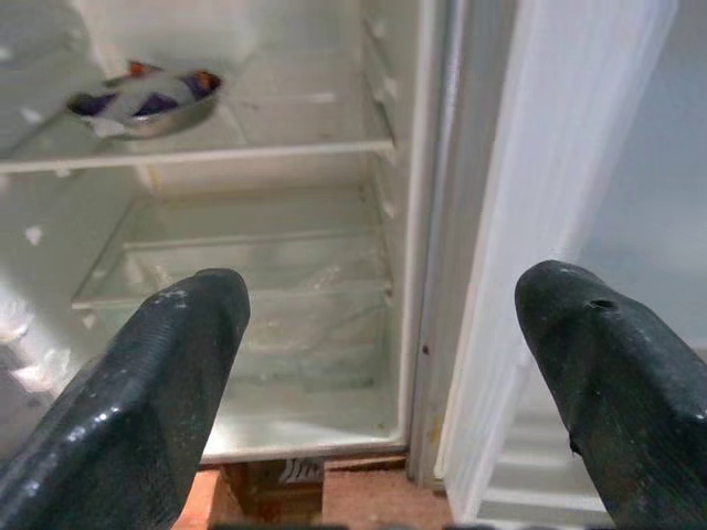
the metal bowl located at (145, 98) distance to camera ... 45 centimeters.
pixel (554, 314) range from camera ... 9 centimeters.
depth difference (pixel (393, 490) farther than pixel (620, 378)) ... 56 centimeters.
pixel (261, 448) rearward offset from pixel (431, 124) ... 31 centimeters.
